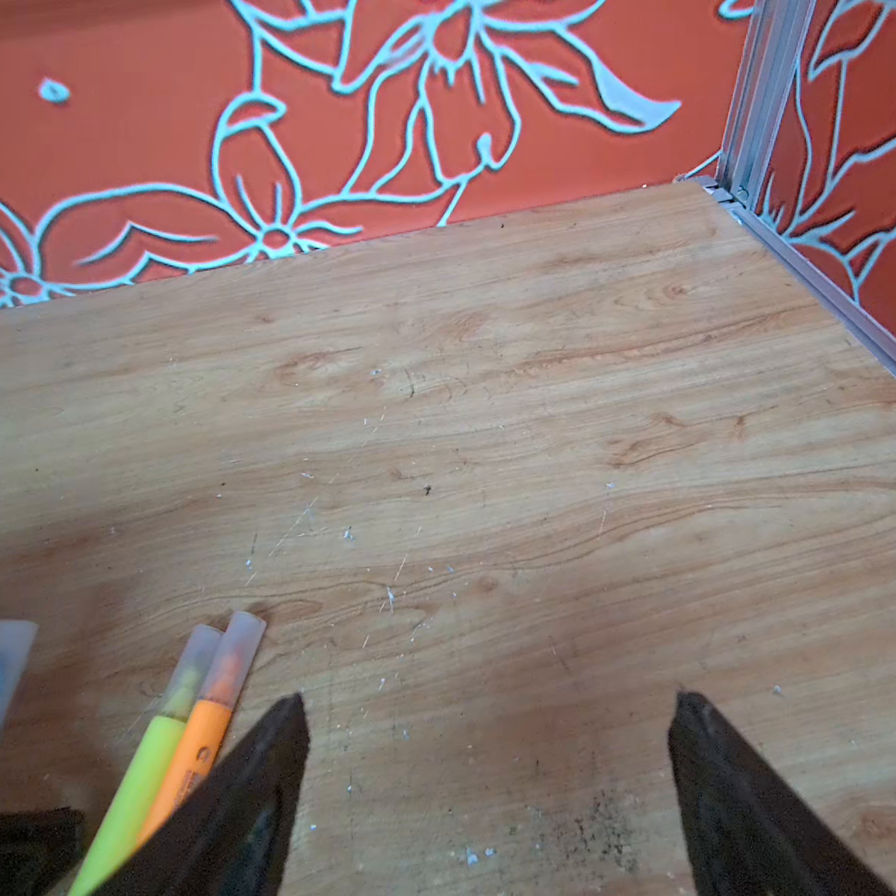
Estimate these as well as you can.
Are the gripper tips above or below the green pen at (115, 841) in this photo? In the photo, the gripper tips are above the green pen at (115, 841).
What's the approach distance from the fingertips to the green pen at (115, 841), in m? Approximately 0.037 metres.
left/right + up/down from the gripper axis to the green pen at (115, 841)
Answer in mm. It's 131 millimetres to the left and 113 millimetres down.
